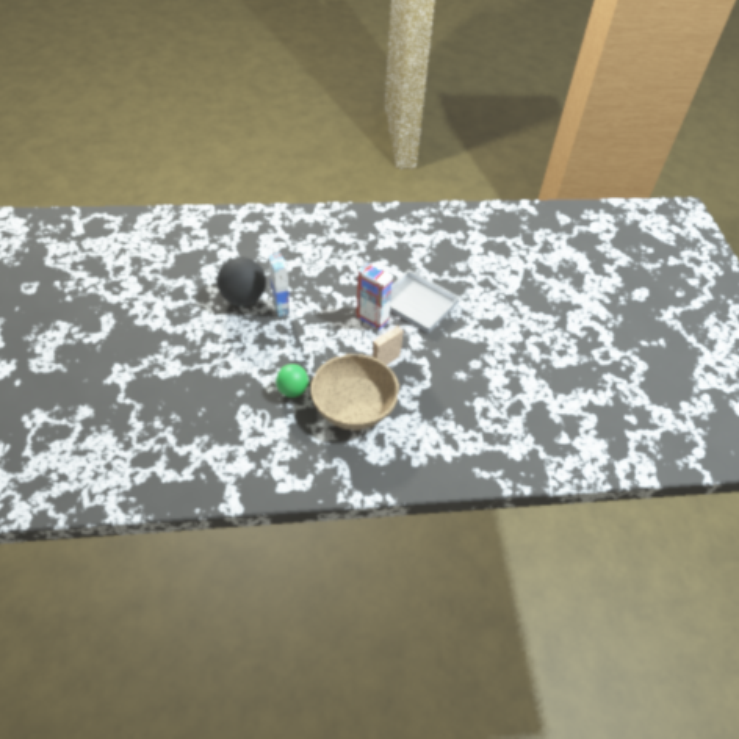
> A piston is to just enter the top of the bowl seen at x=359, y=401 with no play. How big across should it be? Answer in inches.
4.0 in.
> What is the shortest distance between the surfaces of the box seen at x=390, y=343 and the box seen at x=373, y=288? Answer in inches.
1.7 in.
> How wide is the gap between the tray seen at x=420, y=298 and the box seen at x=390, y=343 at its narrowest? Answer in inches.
2.2 in.
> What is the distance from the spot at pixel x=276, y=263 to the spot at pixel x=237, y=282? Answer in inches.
2.5 in.
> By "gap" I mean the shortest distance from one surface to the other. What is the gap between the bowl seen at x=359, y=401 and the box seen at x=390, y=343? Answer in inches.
0.3 in.
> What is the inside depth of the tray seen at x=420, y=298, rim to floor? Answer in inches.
0.3 in.
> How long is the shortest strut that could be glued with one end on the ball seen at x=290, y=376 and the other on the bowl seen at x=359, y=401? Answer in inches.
0.4 in.
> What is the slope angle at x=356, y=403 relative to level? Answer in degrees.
0°.
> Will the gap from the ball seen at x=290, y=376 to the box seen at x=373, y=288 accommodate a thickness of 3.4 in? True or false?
True.
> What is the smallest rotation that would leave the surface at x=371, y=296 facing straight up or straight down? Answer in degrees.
90°.
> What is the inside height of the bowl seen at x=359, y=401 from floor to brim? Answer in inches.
1.1 in.
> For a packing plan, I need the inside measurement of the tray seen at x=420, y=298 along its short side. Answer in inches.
2.9 in.
